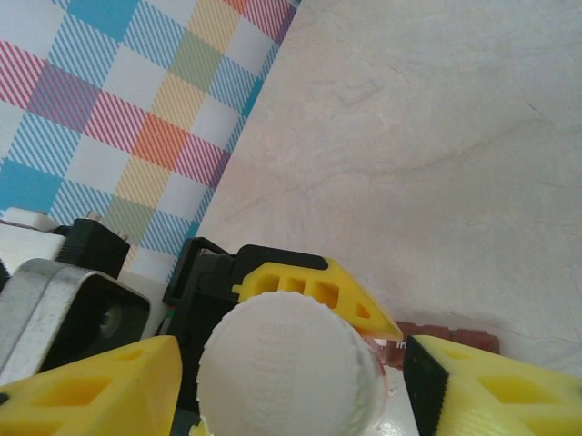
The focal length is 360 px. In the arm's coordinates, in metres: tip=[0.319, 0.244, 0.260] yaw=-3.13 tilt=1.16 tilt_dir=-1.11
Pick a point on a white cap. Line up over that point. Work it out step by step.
White cap: pixel (287, 370)
Spot straight below the gripper: (292, 353)
Error right in the picture ≈ 0.007 m
Error up in the picture ≈ -0.005 m
Picture right, in the arm's axes = (cos(yaw), sin(yaw)) = (cos(-3.13), sin(-3.13)) = (-1.000, -0.012)
Picture up, in the arm's axes = (-sin(yaw), cos(yaw)) = (0.012, -1.000)
Move = error right * picture right + error up * picture up = 0.007 * (-1.000, -0.012) + (-0.005) * (0.012, -1.000) = (-0.007, 0.005) m
New position = tip + move = (0.319, 0.244) + (-0.007, 0.005) = (0.312, 0.249) m
Distance to move = sqrt((-0.007)^2 + 0.005^2) = 0.009 m
Lined up to begin with (within 0.02 m)? 0.009 < 0.02, so yes
